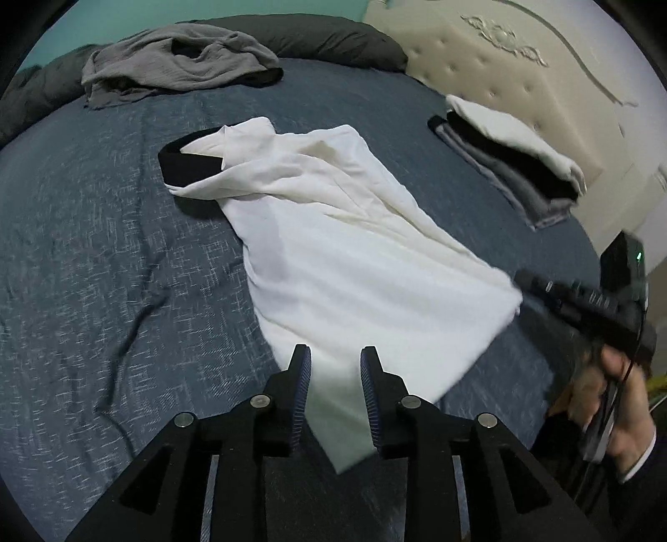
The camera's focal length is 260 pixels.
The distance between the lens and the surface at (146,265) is 6.4 in.
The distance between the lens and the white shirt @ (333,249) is 7.2 in.
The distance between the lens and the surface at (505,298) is 7.7 in.
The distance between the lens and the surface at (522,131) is 13.2 in.
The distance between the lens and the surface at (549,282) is 6.8 in.
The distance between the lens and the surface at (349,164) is 9.3 in.
